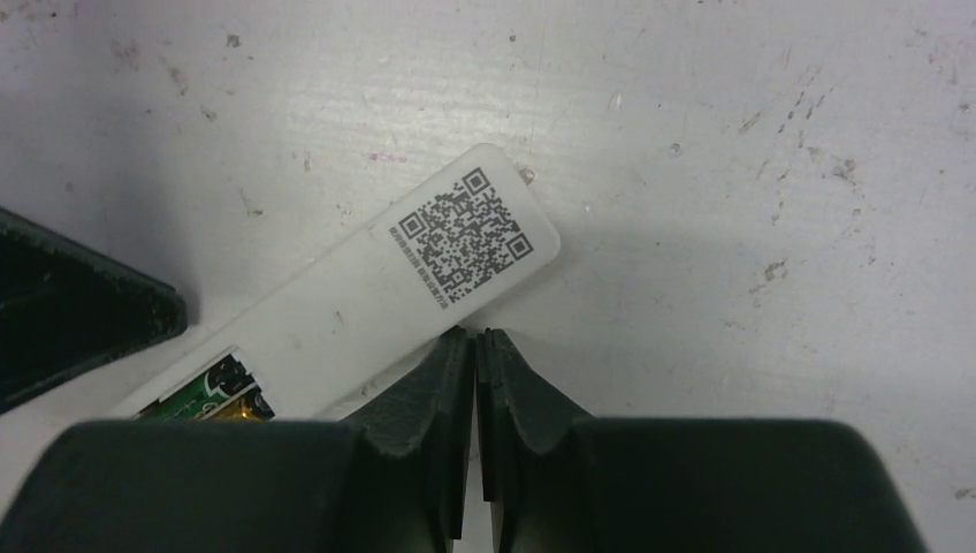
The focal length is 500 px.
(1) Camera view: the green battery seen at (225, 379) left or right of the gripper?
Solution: Left.
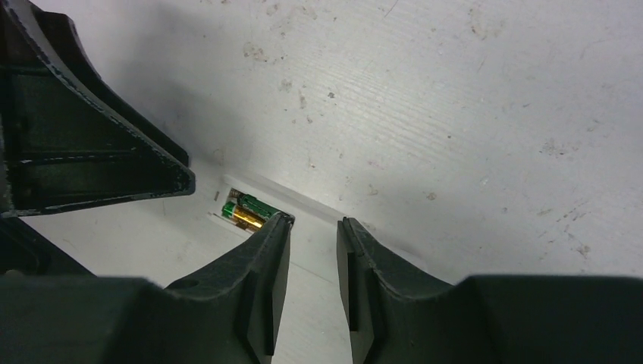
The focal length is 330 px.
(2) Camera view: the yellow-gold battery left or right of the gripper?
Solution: Left.
